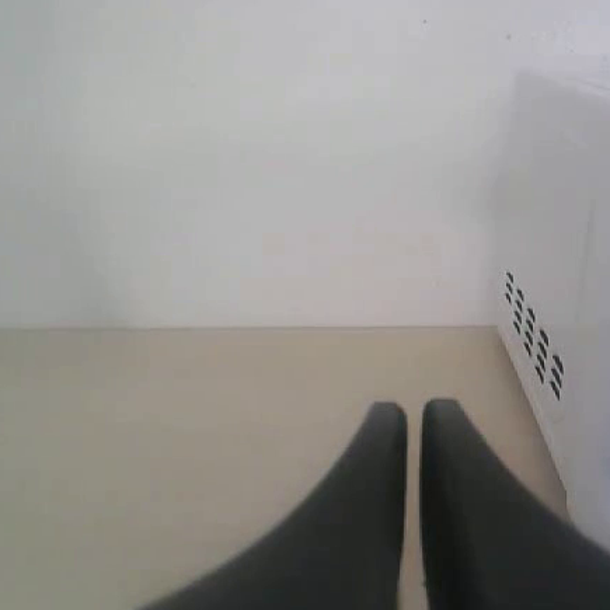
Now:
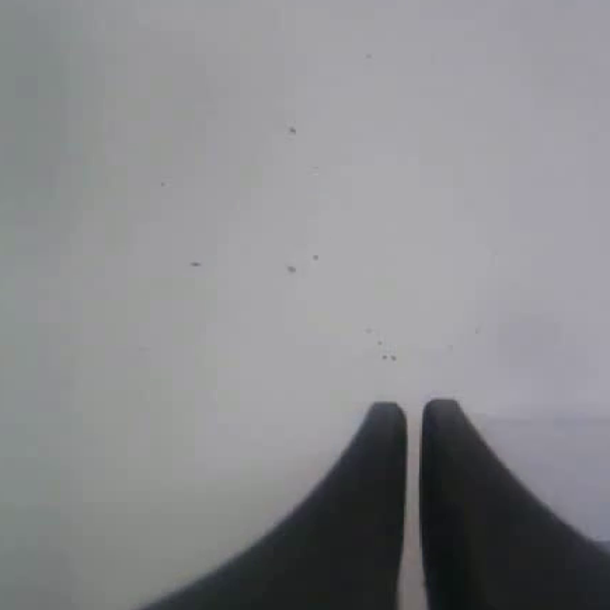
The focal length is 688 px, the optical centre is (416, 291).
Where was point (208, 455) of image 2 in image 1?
[220, 91]
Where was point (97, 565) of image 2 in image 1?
[107, 215]
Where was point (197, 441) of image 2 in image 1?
[205, 72]
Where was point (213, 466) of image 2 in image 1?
[228, 105]
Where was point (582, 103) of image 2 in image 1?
out of view
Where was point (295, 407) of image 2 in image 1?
[320, 35]
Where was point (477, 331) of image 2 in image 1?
out of view
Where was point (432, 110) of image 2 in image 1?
out of view
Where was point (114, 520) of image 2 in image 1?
[120, 164]
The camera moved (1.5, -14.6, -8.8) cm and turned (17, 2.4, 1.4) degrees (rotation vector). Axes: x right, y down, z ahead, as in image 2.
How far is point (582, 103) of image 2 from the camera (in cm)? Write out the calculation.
Same point in image 1: out of view, so can't triangulate
Depth ≈ 69.2 cm
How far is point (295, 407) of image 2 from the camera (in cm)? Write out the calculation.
Same point in image 1: (320, 35)
Lens distortion: small
Corrected for the turn = (320, 35) rotated by (-17, -2.4, -1.4) degrees = (294, 252)
Parallax in y = 252 − 407 = -155 px
Pixels from centre = 252 − 291 = -39 px
Depth = (focal length × move down − pixels from centre × move ahead) ÷ parallax = (688 × (-14.6) − (-39) × (-8.8)) ÷ (-155) = (-10044.8 − 343.2) ÷ (-155) = -10388 ÷ (-155) = 67.0 cm
